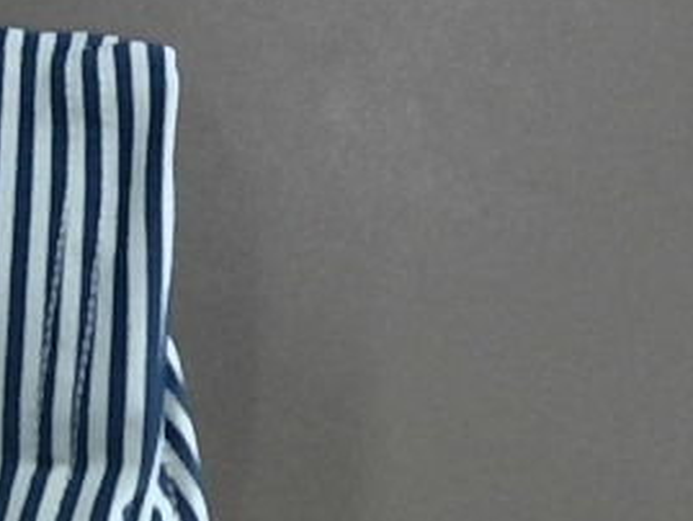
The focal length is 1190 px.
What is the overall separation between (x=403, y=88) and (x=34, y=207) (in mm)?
80

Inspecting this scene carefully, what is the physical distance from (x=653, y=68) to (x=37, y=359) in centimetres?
14.6

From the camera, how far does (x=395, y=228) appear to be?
24.0cm

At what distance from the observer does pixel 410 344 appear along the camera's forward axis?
23.5 centimetres

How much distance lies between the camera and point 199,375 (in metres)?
0.220

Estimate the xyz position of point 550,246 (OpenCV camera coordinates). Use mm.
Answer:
(40, -3, 250)

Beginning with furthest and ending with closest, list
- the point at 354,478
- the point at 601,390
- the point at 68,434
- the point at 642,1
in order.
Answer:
the point at 642,1, the point at 601,390, the point at 354,478, the point at 68,434

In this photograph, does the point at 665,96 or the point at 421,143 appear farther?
the point at 665,96

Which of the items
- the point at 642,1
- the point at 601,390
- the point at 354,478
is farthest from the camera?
the point at 642,1

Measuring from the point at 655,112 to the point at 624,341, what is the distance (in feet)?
0.166

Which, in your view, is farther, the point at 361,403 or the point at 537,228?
the point at 537,228

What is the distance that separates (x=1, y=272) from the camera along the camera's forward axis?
0.675ft

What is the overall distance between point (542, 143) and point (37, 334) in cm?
11.2

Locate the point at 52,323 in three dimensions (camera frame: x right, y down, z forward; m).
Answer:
(-0.052, 0.011, 0.207)

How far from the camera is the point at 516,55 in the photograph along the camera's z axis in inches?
10.12

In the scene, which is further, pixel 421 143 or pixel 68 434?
pixel 421 143

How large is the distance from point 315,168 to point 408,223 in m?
0.021

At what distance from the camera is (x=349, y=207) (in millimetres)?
237

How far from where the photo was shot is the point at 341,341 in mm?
231

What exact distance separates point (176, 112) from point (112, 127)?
0.014 metres

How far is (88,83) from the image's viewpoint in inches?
8.63

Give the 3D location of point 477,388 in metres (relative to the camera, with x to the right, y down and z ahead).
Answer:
(0.025, 0.025, 0.238)

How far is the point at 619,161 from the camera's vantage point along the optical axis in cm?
26.0
